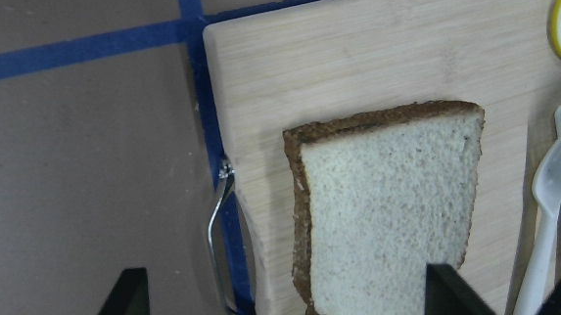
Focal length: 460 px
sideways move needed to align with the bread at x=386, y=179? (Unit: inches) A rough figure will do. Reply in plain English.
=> The horizontal offset in the image from the tool tip to the bread at x=386, y=179 is 2 inches right.
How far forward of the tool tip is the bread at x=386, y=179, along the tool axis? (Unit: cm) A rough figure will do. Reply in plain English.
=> The forward offset of the bread at x=386, y=179 from the gripper's fingertips along the approach axis is 7 centimeters.
